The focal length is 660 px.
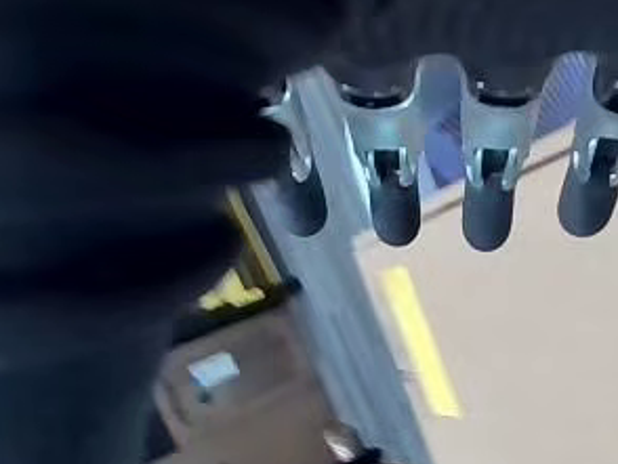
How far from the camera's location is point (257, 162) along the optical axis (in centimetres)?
7.6

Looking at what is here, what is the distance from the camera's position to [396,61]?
9.7cm

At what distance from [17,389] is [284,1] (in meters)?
0.043

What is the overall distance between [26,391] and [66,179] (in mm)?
20

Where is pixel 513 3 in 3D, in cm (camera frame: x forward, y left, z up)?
(8.5, -2.5, 2.8)

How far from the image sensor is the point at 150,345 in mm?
72

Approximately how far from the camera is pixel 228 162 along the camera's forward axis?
0.238 feet

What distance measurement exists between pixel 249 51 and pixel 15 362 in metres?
0.035

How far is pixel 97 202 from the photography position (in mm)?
63

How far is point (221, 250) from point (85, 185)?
0.017 meters

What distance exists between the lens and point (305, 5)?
2.74 inches

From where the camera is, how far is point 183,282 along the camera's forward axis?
70 mm

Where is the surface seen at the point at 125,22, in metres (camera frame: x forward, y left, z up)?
(0.059, 0.014, 0.016)

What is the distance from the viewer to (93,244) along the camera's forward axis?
0.062 metres

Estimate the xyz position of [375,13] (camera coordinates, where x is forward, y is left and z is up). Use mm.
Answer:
(81, -8, 25)

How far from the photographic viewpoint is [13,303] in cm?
6.0

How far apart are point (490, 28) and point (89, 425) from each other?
0.068 m
